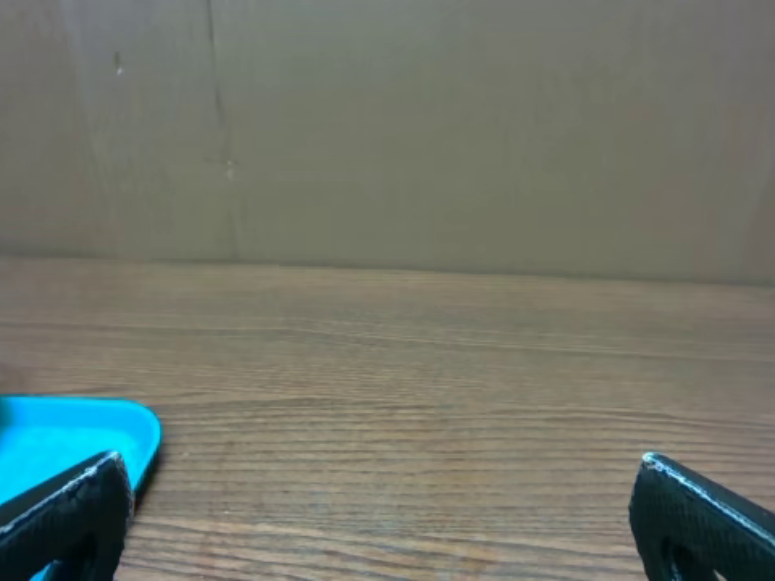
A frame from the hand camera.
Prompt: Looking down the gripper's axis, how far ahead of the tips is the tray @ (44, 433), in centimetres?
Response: 20.7cm.

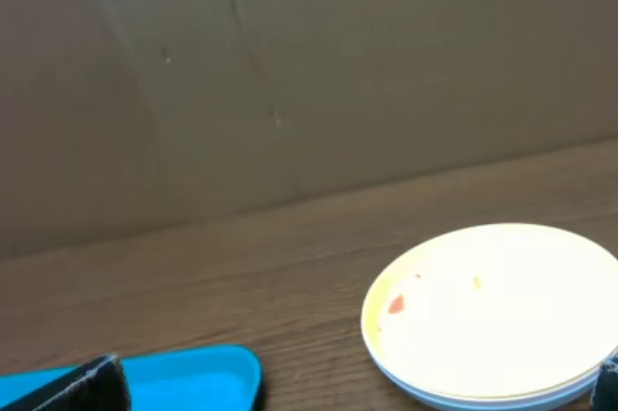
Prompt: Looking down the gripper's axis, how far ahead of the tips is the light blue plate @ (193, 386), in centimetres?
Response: 20.9cm.

